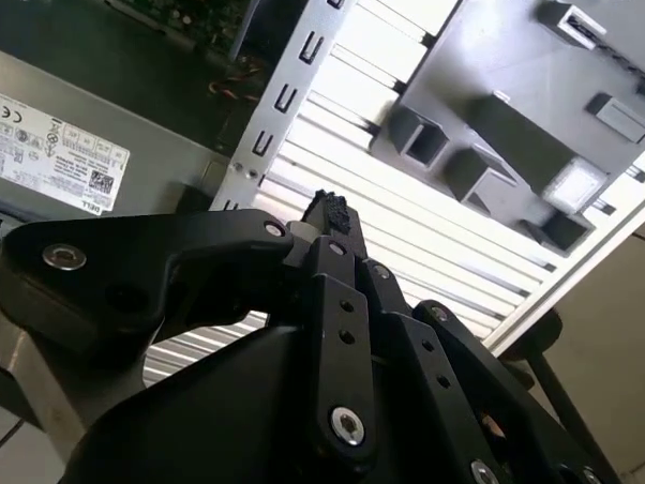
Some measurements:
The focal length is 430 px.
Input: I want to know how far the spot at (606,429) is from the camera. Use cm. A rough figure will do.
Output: 210 centimetres.
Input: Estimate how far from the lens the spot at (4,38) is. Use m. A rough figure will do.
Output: 0.18 metres.
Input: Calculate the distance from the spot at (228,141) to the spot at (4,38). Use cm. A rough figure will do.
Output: 11 centimetres.
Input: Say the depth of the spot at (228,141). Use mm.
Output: 213 millimetres.
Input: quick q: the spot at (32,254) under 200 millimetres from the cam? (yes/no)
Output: Yes.
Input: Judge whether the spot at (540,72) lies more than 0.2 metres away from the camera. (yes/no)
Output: Yes.
